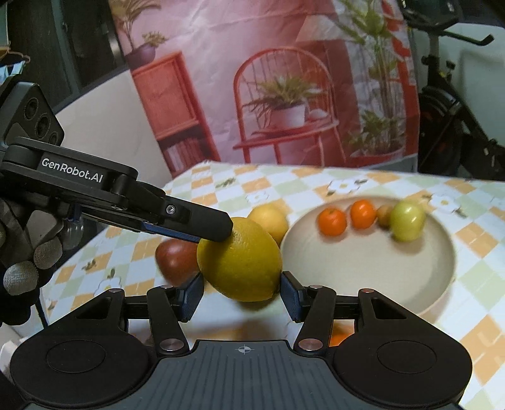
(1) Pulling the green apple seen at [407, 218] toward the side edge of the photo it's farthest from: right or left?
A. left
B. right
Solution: A
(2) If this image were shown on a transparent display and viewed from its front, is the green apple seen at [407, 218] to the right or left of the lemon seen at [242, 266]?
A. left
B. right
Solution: B
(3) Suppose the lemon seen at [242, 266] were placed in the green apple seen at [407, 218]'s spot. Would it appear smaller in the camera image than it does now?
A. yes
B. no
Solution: A
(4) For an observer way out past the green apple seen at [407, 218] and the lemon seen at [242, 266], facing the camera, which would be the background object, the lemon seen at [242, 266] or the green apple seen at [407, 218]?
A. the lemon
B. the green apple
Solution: A
